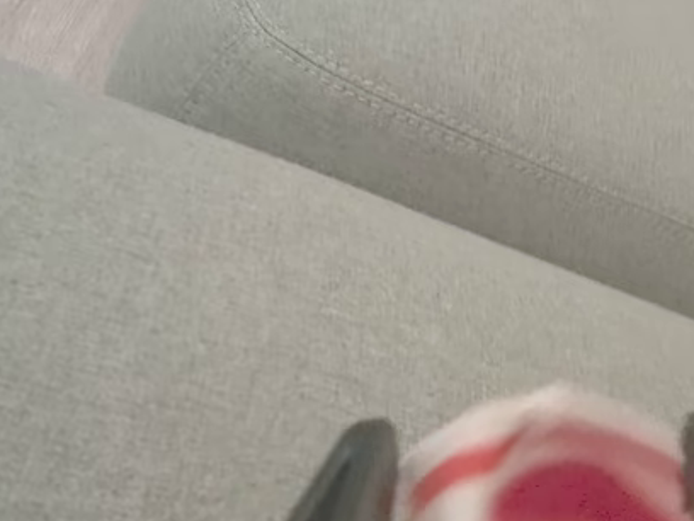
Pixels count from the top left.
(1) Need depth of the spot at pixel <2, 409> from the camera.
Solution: 7.6 inches
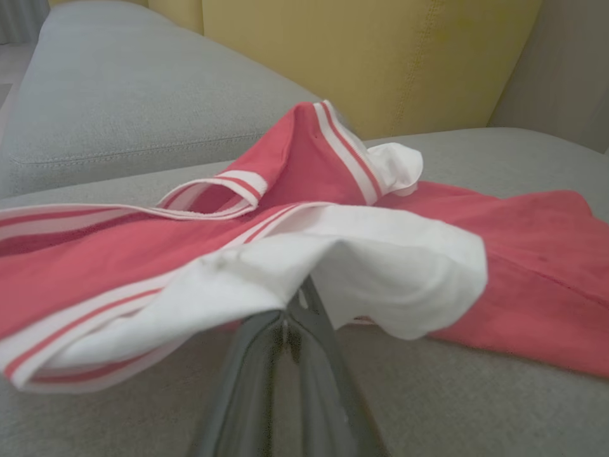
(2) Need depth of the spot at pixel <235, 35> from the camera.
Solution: 39.7 inches
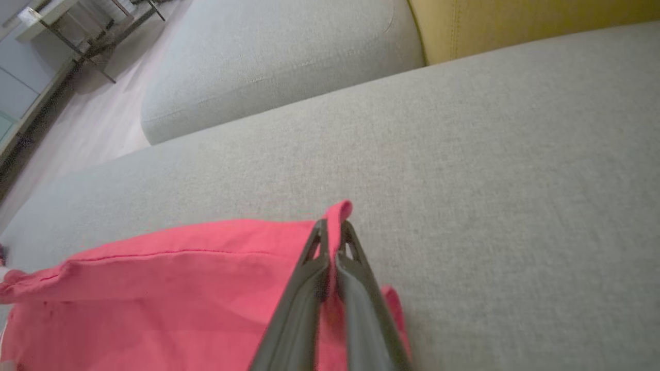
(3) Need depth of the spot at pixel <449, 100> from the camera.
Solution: 8.5 inches
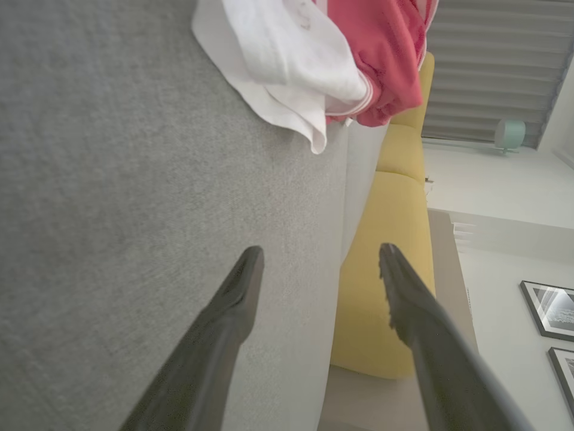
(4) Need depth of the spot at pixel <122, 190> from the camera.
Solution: 4.2 inches
